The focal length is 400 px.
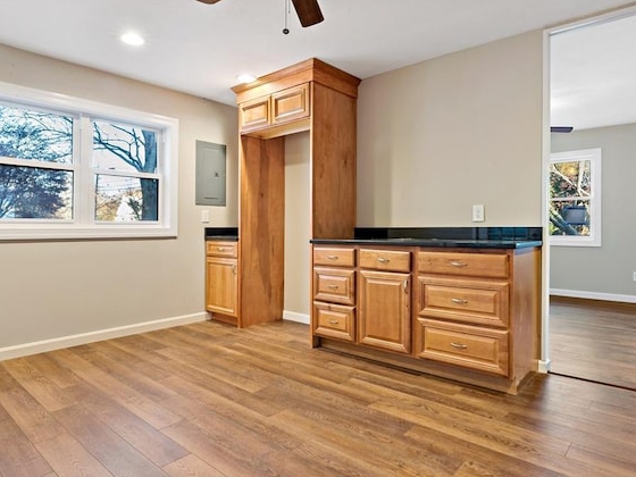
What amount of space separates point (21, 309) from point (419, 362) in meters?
2.91

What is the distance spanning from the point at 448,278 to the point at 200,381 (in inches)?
64.9

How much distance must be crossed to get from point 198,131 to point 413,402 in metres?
3.23

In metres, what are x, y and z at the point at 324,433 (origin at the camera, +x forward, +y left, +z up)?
(1.86, -0.03, -0.90)

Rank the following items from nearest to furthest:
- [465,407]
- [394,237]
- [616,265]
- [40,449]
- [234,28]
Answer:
[40,449] → [465,407] → [234,28] → [394,237] → [616,265]

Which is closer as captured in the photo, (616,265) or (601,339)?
(601,339)

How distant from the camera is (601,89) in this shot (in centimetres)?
403

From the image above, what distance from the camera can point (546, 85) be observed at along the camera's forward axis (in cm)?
267

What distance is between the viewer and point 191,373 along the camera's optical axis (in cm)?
263

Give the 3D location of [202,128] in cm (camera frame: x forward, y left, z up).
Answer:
(411, 119, 113)

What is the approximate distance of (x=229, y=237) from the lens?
3.91 metres

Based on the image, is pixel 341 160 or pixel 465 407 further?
pixel 341 160

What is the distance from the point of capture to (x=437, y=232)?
3.15 meters

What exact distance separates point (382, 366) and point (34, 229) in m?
2.77

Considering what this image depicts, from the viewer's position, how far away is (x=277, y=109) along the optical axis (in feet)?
11.5

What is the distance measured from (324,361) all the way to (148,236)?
201cm

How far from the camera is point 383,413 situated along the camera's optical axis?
6.76 ft

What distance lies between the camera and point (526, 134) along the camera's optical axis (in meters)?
2.75

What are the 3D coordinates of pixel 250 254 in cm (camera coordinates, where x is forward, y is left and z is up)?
(392, 66, -16)

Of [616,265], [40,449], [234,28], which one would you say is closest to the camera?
[40,449]

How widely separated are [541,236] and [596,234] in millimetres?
3593

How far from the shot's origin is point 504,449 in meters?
1.74

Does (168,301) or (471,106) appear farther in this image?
(168,301)
